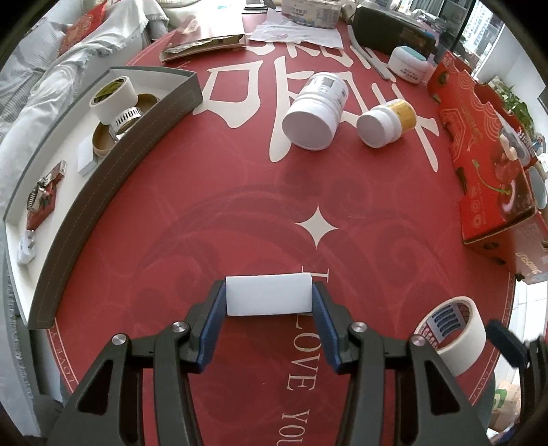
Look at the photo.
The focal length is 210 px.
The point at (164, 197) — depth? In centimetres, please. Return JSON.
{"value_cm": 15.5}

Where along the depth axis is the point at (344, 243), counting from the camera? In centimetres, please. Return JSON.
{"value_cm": 14.6}

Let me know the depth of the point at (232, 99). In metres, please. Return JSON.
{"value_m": 0.184}

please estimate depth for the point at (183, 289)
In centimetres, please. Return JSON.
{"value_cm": 13.7}

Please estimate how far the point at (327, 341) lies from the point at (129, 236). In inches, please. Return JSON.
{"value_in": 6.4}

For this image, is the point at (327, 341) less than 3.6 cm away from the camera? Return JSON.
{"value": false}

